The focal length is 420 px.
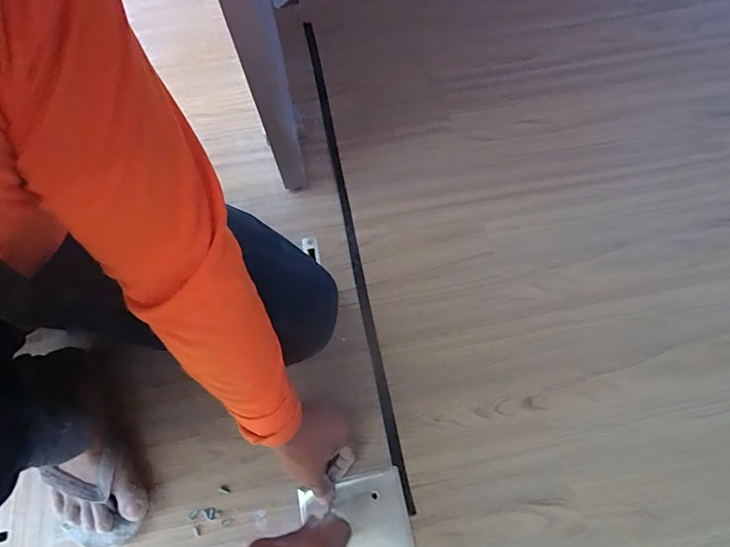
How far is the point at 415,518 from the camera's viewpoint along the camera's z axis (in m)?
0.52

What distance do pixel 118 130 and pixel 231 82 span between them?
613mm

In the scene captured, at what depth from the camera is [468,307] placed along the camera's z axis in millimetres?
625

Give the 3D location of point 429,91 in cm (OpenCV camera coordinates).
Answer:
(11.9, -33.5, 77.7)

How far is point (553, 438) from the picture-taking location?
55.4cm

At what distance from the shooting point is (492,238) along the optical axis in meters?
0.67

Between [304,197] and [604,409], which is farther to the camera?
[304,197]

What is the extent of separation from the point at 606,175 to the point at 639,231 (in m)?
0.11

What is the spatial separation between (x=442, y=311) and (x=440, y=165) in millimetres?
255

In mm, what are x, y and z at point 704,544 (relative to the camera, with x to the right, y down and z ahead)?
(402, 321, 501)

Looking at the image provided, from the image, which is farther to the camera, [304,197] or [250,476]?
[304,197]

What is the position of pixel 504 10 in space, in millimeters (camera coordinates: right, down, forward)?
(275, -520, 832)

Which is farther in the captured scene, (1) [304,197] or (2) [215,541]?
(1) [304,197]

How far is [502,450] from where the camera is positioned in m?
0.55

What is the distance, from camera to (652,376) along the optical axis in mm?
582

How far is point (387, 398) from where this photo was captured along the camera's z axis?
22.79 inches

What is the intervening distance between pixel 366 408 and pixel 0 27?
0.52 metres

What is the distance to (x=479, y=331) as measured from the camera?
0.61 metres

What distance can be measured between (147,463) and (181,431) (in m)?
0.05

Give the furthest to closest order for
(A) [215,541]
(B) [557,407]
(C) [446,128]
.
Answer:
(C) [446,128] > (B) [557,407] > (A) [215,541]

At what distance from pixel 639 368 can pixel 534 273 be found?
0.617 feet

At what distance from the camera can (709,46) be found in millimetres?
814

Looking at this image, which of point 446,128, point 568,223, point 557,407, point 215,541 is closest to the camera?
point 215,541
